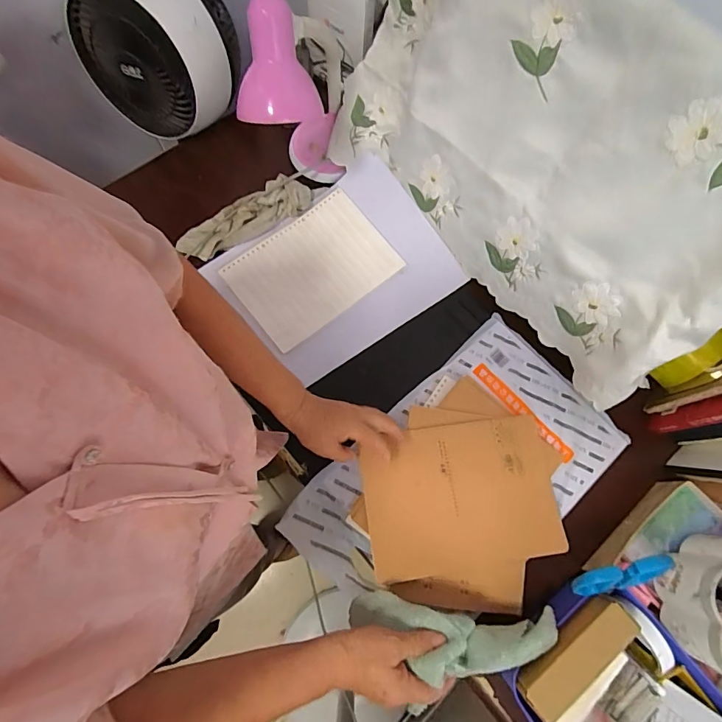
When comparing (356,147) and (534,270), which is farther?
(356,147)

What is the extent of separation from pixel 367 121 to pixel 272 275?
294mm

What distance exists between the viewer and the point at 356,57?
743mm

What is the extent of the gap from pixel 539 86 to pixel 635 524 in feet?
1.89

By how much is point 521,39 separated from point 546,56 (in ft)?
0.12

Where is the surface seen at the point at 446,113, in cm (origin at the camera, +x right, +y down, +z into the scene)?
(12.1, -35.2, 58.7)

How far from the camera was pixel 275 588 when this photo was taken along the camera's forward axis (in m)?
1.19

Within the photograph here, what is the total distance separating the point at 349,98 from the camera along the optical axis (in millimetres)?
699

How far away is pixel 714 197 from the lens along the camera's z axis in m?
0.44

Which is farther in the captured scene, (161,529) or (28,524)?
(161,529)

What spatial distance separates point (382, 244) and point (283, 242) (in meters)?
0.17

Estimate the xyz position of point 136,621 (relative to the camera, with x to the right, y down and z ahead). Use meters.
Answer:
(-0.126, 0.147, 0.233)

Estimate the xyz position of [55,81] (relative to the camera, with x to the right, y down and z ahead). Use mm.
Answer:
(-538, -493, 729)

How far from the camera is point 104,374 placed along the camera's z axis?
0.770 ft

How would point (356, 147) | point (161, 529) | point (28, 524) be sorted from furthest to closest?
point (356, 147) → point (161, 529) → point (28, 524)

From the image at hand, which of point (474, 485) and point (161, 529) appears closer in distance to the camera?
point (161, 529)

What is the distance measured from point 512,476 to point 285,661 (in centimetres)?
35.2

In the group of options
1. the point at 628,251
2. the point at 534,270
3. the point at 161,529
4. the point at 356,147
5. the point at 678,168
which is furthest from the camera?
the point at 356,147

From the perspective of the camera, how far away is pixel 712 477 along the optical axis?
542 millimetres

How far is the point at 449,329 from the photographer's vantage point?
69.4 cm

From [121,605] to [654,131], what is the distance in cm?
63.4

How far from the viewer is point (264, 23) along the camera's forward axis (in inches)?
18.68

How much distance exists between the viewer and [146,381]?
0.27m
